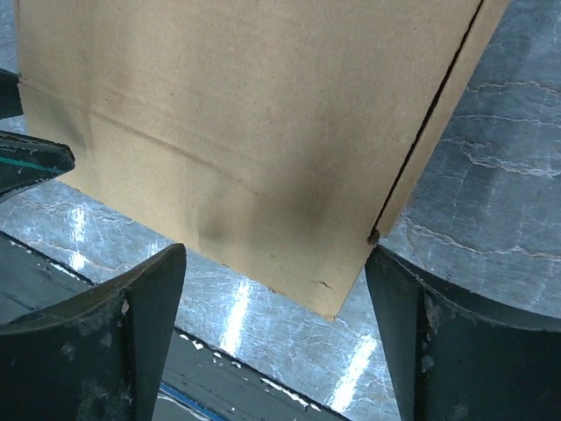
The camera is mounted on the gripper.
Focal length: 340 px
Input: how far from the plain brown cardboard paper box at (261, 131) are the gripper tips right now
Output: 2.1 in
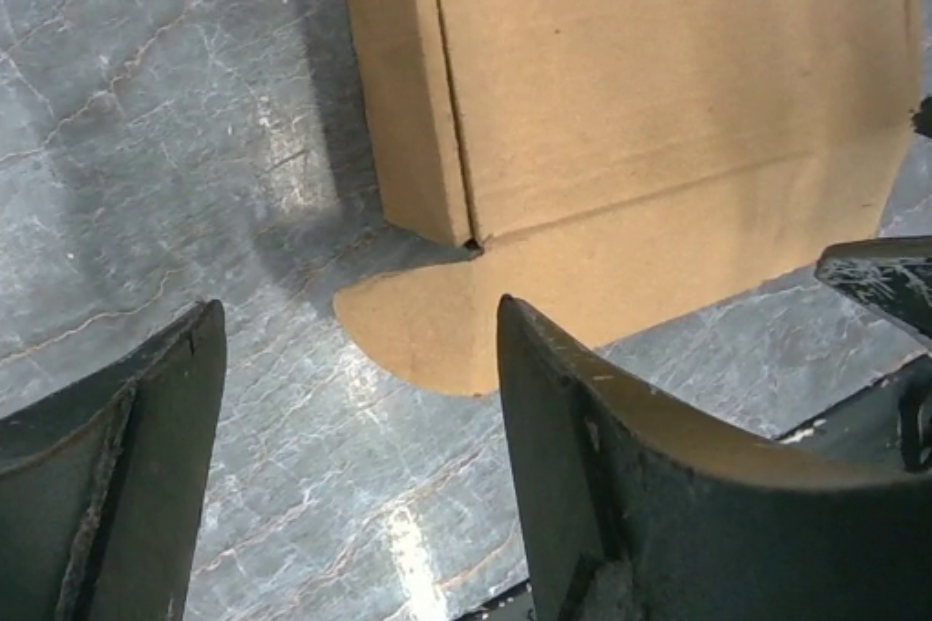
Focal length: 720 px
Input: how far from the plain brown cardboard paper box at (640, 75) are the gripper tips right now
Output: 4.4 in
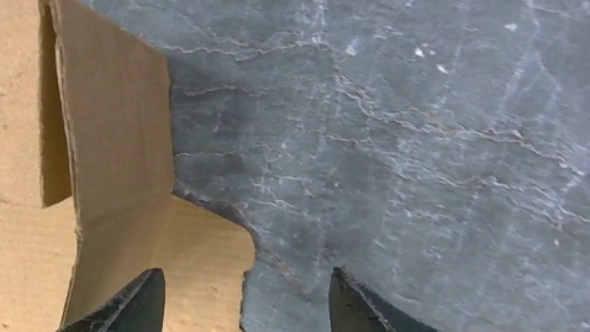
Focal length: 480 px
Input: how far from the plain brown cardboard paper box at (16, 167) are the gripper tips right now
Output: 2.8 in
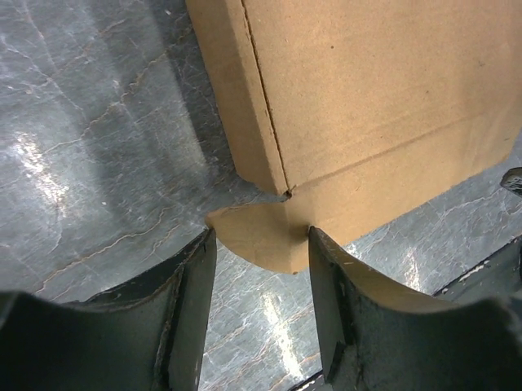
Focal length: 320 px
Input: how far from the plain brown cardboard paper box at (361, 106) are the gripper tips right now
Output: 2.9 in
